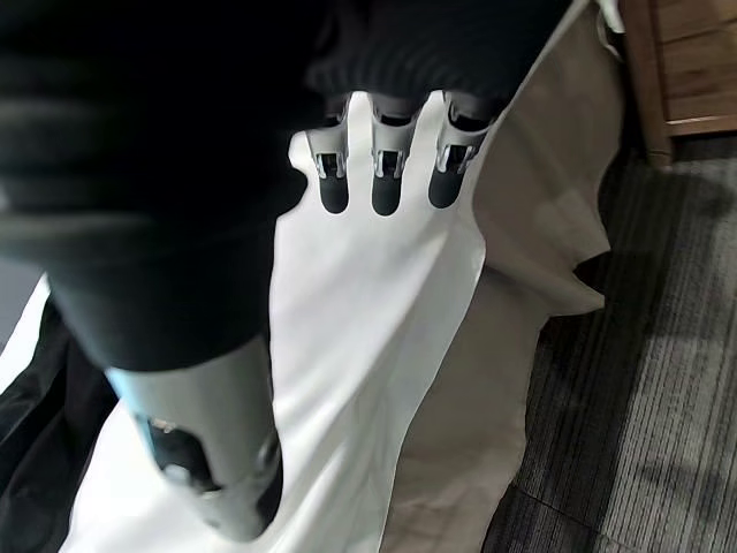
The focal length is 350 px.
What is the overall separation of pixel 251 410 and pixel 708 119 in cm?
80.0

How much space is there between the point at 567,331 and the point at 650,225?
9.15 inches

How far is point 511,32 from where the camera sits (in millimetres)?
55

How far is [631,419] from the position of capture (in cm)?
55.1

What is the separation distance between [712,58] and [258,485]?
2.418 ft

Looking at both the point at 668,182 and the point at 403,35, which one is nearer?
the point at 403,35

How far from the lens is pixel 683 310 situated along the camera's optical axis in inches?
21.72

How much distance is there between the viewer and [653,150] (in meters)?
0.609

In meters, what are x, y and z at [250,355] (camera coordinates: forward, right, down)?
(0.063, -0.020, 0.012)

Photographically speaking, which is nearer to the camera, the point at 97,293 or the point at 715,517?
the point at 97,293

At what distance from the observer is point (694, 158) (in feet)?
1.968

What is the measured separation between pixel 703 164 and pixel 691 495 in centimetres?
53.7

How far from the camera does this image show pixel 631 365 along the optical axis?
0.569 m

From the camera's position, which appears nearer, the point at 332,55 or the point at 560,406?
the point at 332,55

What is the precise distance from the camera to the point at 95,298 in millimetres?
50

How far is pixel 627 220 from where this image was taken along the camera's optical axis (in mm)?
632

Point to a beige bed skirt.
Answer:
[508,345]

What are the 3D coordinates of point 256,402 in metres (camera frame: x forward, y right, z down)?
(0.068, -0.020, 0.022)
